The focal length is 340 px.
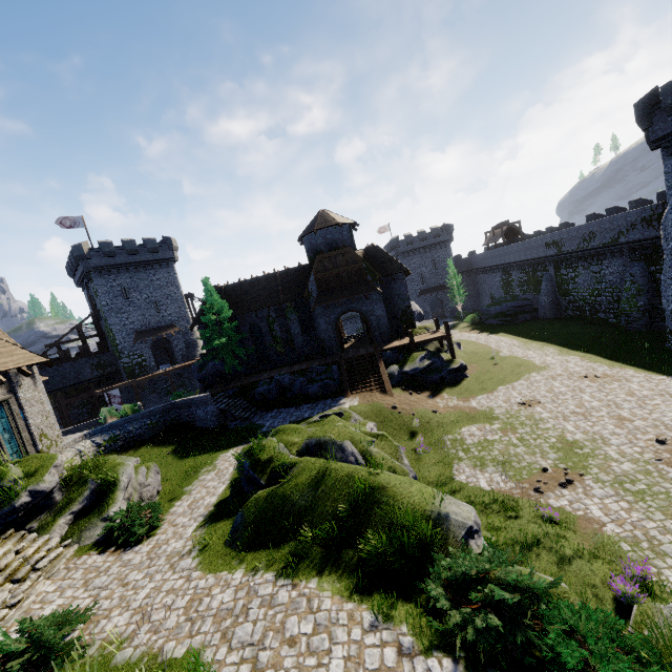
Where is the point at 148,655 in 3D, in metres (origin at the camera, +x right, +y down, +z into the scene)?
(-4.02, 6.85, 7.20)

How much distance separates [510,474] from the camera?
575 inches

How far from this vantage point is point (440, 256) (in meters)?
63.6

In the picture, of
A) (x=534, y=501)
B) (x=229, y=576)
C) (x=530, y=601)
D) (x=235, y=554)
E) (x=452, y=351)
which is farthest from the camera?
(x=452, y=351)

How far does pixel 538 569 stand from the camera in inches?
375

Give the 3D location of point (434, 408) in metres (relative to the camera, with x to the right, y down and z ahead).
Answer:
(6.42, 4.77, 21.98)

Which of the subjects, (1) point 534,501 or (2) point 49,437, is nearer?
(1) point 534,501

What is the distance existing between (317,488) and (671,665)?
25.8ft

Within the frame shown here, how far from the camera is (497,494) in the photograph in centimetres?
1323

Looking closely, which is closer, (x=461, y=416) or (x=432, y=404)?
(x=461, y=416)

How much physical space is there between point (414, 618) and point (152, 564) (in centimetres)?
834

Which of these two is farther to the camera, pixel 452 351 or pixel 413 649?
pixel 452 351

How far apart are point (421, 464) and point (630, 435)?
9.36 metres

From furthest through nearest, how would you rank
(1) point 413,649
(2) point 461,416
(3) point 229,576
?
1. (2) point 461,416
2. (3) point 229,576
3. (1) point 413,649

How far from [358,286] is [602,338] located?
71.5 ft

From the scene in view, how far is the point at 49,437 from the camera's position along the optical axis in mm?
18781

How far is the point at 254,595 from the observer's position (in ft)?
26.3

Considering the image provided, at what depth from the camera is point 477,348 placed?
35.9 meters

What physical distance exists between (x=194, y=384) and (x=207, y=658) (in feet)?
144

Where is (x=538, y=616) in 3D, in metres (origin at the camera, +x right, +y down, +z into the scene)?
(3.84, 5.33, 6.38)

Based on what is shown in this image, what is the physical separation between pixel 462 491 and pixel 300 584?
878 cm

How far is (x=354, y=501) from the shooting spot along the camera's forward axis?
9.81 meters

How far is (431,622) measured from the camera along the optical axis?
6.80 metres
